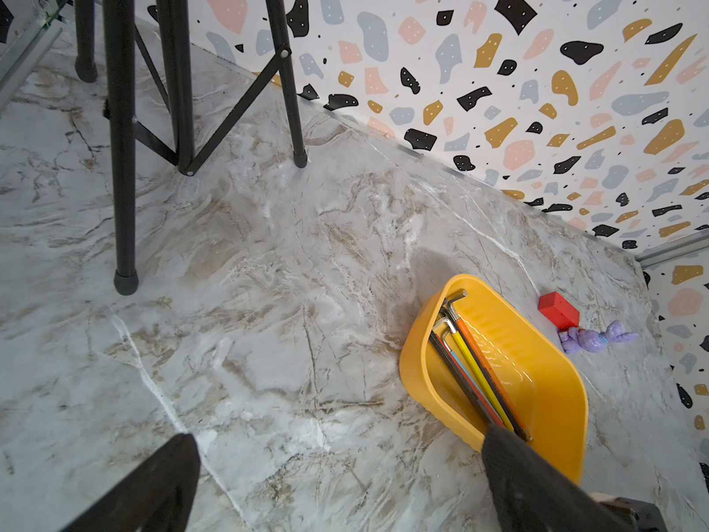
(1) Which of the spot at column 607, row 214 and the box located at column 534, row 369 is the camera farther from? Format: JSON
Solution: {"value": "spot at column 607, row 214"}
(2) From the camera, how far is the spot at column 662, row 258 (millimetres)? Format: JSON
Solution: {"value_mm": 710}
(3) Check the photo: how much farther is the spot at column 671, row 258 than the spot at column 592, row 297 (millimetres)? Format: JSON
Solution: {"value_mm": 112}
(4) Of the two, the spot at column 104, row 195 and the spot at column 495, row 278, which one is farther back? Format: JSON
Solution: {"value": "spot at column 495, row 278"}
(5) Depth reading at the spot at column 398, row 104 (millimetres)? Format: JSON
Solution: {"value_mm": 479}
